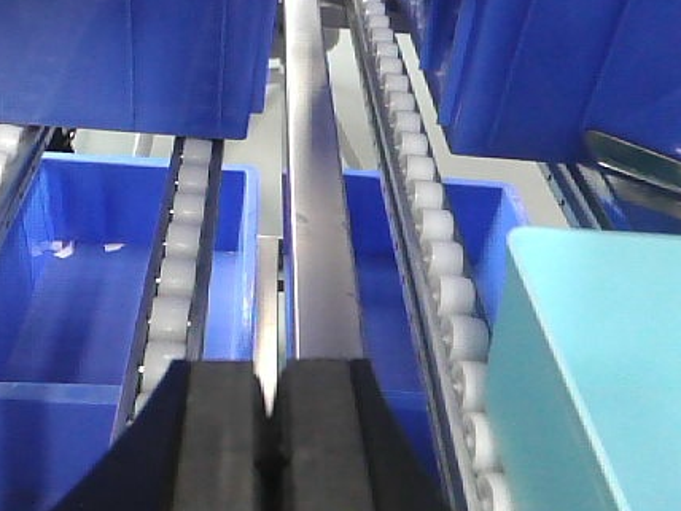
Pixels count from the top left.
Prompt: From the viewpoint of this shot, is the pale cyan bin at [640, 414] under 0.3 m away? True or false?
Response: False

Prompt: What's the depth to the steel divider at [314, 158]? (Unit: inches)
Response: Estimated at 21.6 in.

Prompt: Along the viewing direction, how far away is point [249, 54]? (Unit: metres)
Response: Close to 0.557 m.

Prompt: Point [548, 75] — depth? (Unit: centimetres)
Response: 60.1 cm from the camera.

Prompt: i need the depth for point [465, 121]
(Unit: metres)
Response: About 0.630 m.

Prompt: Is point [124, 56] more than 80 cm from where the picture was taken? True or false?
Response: False

